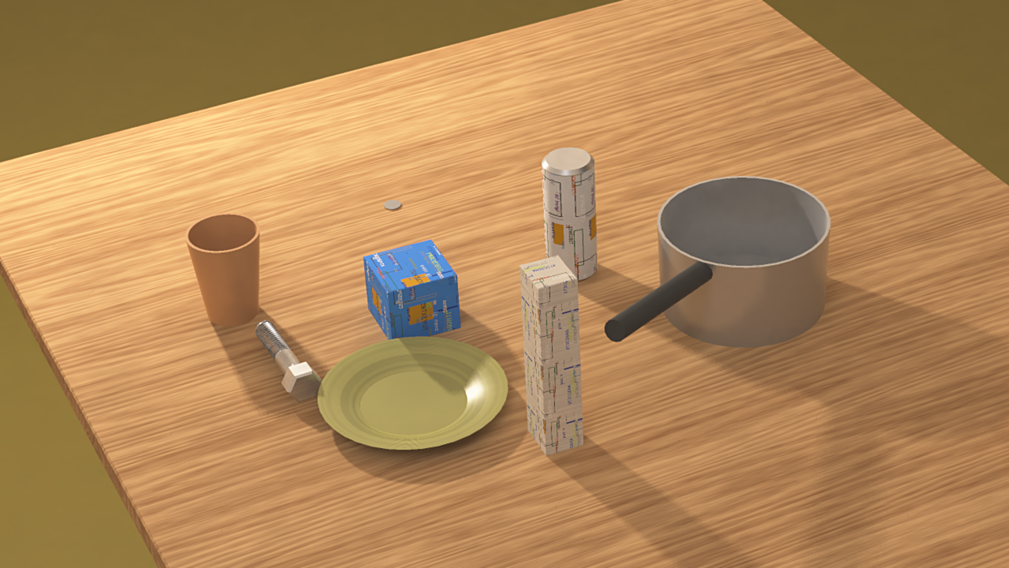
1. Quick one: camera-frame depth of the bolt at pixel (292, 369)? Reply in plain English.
In this image, the depth of the bolt at pixel (292, 369) is roughly 2.17 meters.
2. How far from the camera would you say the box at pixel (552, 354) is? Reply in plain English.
The z-distance from the camera to the box at pixel (552, 354) is 2.03 meters.
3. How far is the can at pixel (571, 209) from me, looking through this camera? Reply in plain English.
The camera sees the can at pixel (571, 209) at a depth of 2.27 meters.
